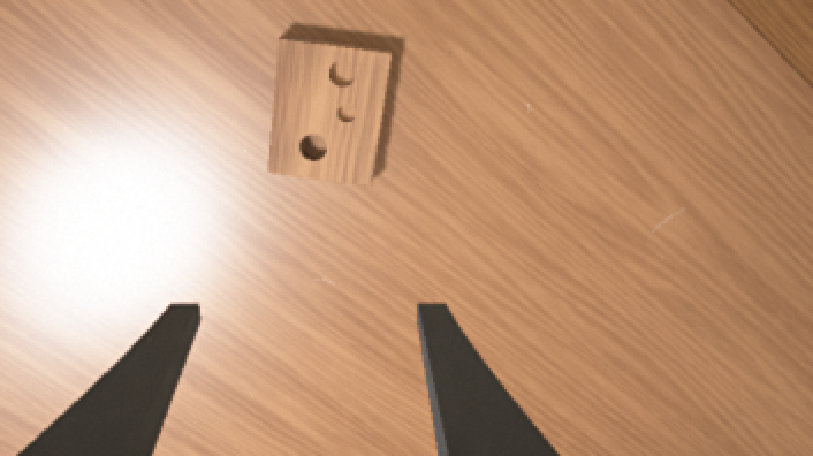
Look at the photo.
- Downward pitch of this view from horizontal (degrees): 65°
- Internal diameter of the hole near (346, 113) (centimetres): 0.9 cm
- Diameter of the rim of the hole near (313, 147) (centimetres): 1.3 cm
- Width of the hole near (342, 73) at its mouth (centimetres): 1.2 cm
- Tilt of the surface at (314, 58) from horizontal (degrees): 0°
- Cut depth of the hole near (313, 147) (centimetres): 0.7 cm
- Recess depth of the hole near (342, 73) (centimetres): 0.4 cm
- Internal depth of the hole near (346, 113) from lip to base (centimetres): 0.3 cm
